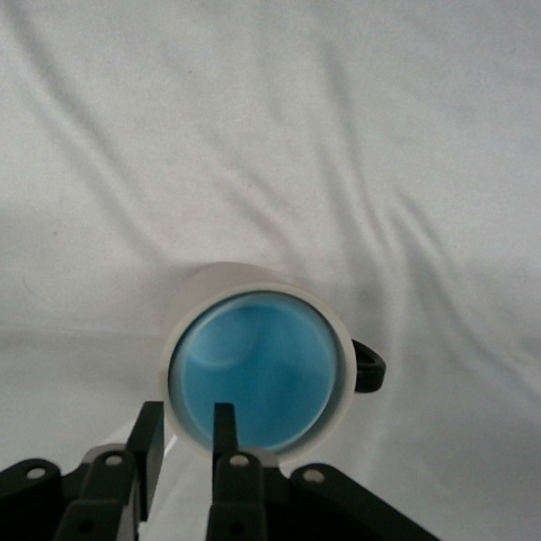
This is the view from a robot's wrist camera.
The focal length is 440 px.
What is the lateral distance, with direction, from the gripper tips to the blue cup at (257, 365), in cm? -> 3cm right.
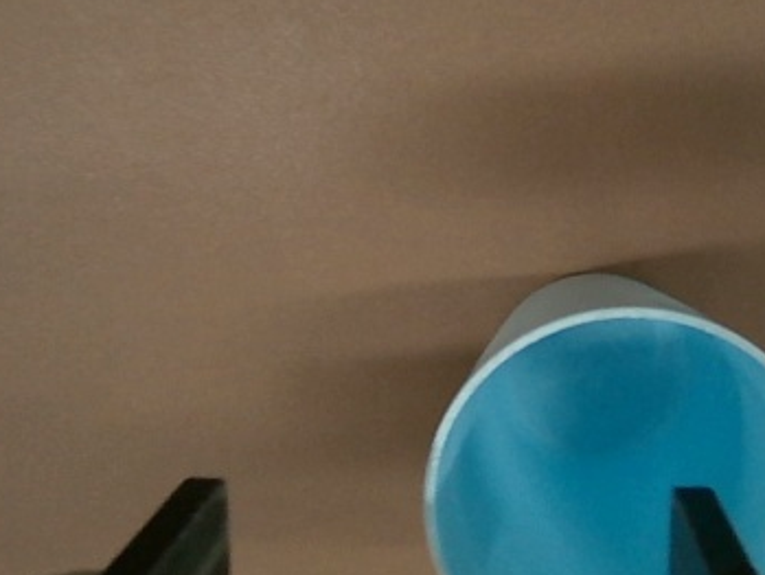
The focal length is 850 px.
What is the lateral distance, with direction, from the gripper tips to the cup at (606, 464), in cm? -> 4cm right.
